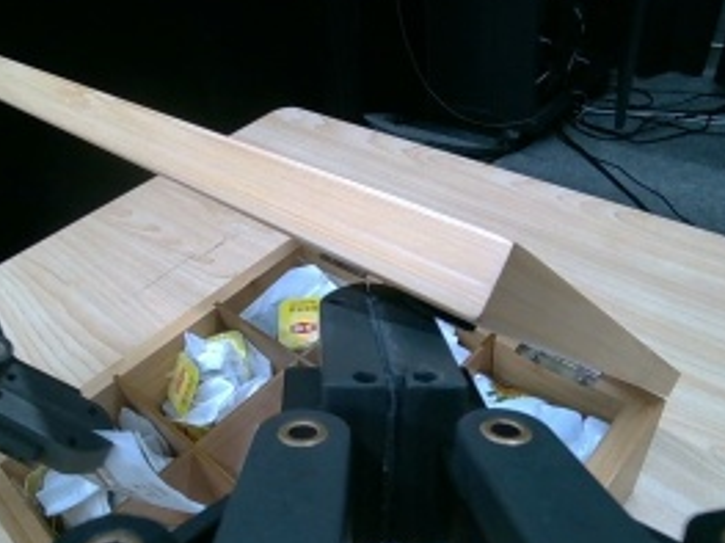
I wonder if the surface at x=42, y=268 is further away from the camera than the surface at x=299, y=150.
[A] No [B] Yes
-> [A]
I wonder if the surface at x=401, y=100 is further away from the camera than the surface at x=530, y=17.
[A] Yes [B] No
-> [A]
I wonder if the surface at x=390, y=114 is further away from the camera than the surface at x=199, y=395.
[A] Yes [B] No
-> [A]
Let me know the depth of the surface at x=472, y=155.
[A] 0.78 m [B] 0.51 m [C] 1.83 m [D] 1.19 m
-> [C]
